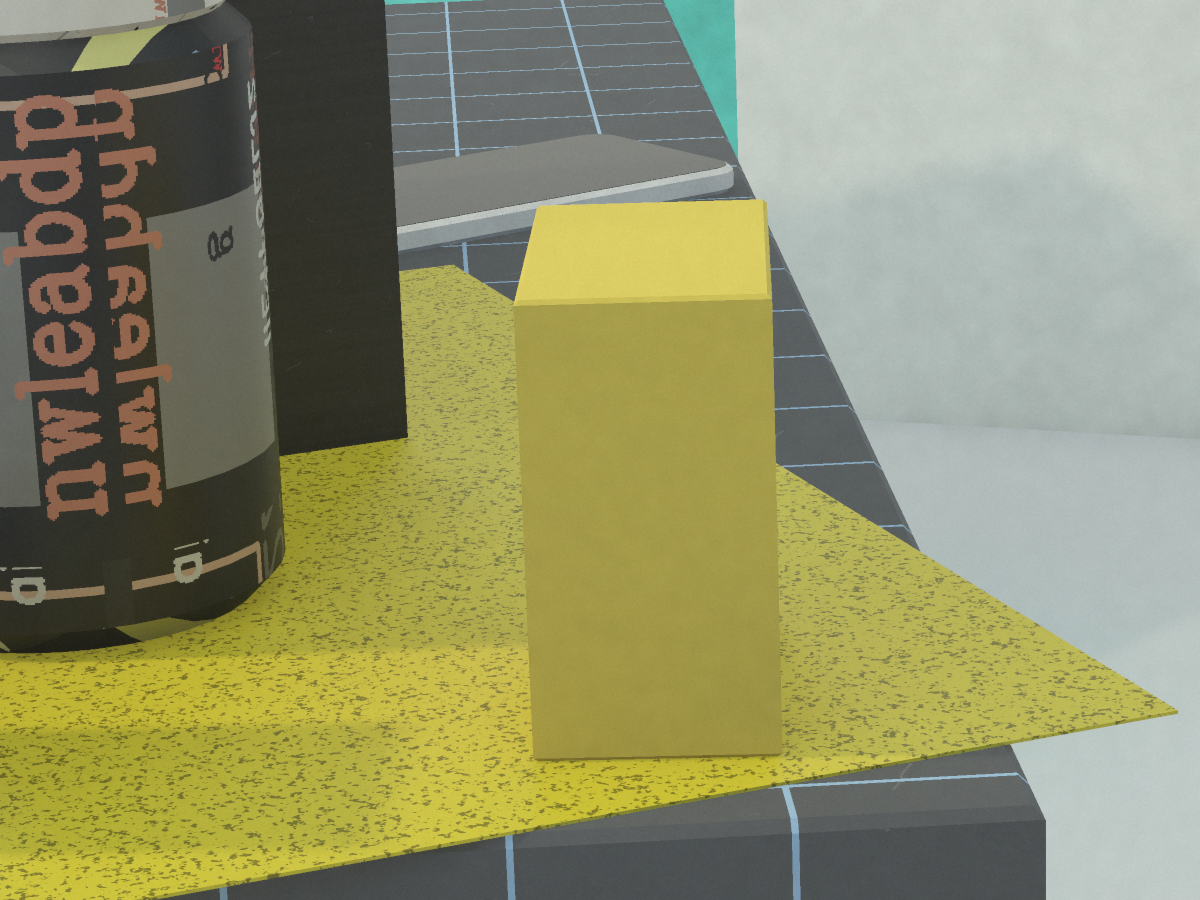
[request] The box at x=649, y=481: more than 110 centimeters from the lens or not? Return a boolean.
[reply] False
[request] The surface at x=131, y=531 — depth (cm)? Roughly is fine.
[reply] I'd estimate 67 centimeters.
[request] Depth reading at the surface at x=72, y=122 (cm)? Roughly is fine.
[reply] About 65 centimeters from the camera.
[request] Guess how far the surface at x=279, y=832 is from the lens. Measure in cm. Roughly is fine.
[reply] I'd say 59 centimeters.
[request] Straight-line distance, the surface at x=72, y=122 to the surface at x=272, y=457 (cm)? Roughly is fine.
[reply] Estimated: 9 centimeters.
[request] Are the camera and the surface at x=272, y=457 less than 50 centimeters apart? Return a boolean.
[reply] False
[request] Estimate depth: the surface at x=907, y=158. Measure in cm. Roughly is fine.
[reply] It's 405 centimeters away.
